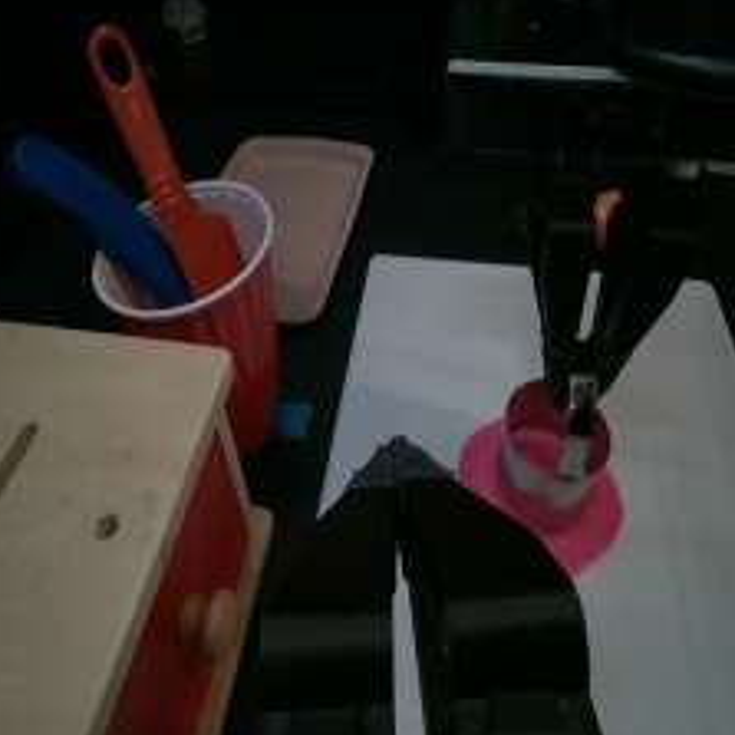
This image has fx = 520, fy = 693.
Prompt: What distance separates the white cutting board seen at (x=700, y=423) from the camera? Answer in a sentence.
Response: Relative to the camera, the white cutting board seen at (x=700, y=423) sits at a depth of 13 inches.

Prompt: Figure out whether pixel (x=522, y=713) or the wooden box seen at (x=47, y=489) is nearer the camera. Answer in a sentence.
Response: In this photo, of the wooden box seen at (x=47, y=489) and pixel (x=522, y=713), the one closer to the camera is pixel (x=522, y=713).

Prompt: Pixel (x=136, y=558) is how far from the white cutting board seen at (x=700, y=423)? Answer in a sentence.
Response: Measured in 3D, the distance from the white cutting board seen at (x=700, y=423) to pixel (x=136, y=558) is 13 inches.

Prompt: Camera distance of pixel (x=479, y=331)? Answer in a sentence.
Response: From the lens, pixel (x=479, y=331) is about 15 inches away.

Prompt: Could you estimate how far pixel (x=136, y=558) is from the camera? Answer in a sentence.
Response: The depth of pixel (x=136, y=558) is 7 inches.

